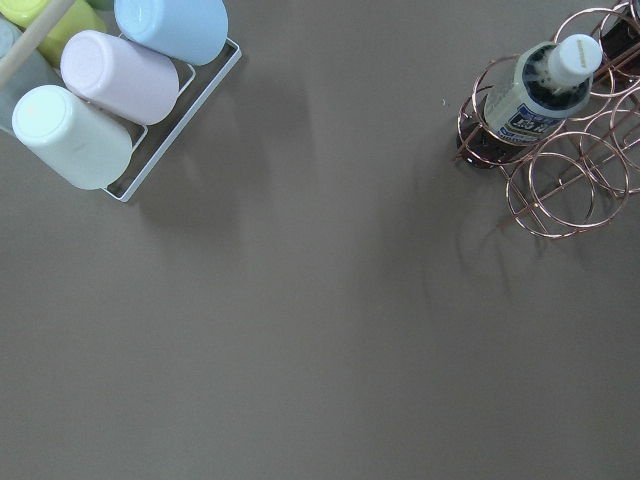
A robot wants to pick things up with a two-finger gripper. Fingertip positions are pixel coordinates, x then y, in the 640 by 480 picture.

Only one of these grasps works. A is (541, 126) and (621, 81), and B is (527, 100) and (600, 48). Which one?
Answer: B

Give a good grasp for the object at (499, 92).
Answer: [[522, 32], [582, 119]]

